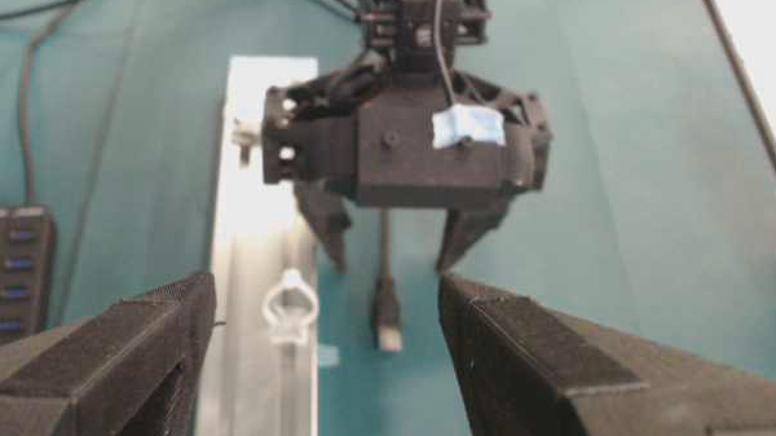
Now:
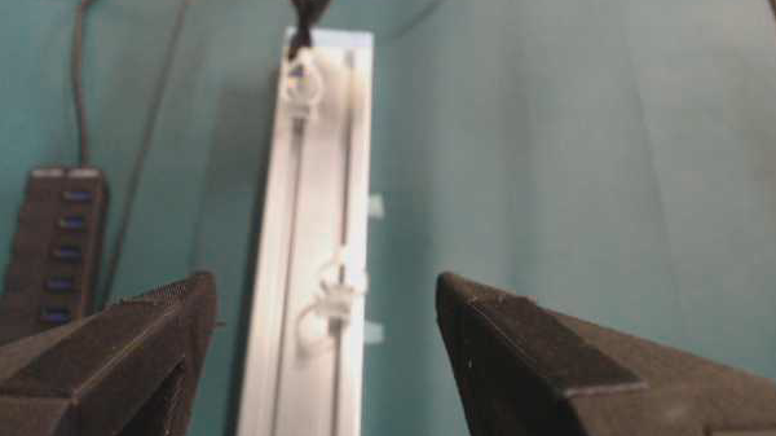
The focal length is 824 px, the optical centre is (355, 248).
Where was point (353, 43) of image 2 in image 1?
[298, 68]
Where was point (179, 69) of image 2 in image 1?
[126, 103]
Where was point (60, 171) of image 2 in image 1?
[5, 211]
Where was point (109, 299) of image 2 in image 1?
hidden
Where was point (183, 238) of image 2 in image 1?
[132, 272]
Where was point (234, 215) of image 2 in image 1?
[184, 246]
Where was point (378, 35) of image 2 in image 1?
[321, 59]
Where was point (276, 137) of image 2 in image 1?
[223, 167]
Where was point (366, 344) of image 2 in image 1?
[320, 367]
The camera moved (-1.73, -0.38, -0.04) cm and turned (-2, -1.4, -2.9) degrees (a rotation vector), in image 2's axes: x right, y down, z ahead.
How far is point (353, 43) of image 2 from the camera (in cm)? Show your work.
Same point in image 1: (298, 68)
Lens distortion: small
Corrected for the turn = (298, 68) rotated by (2, 1.4, 2.9) degrees = (328, 36)
Parallax in x = 328 - 353 = -25 px
Pixels from centre = 328 - 355 = -27 px
Depth = (focal length * move right - pixels from centre * move ahead) / parallax = (824 * (-1.73) - (-27) * (-0.04)) / (-25) = (-1425.52 - 1.08) / (-25) = -1426.6 / (-25) = 57.1 cm
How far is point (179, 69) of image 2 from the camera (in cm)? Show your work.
Same point in image 1: (126, 103)
Lens distortion: small
Corrected for the turn = (126, 103) rotated by (2, 1.4, 2.9) degrees = (154, 63)
Parallax in x = 154 - 179 = -25 px
Pixels from centre = 154 - 355 = -201 px
Depth = (focal length * move right - pixels from centre * move ahead) / parallax = (824 * (-1.73) - (-201) * (-0.04)) / (-25) = (-1425.52 - 8.04) / (-25) = -1433.56 / (-25) = 57.3 cm
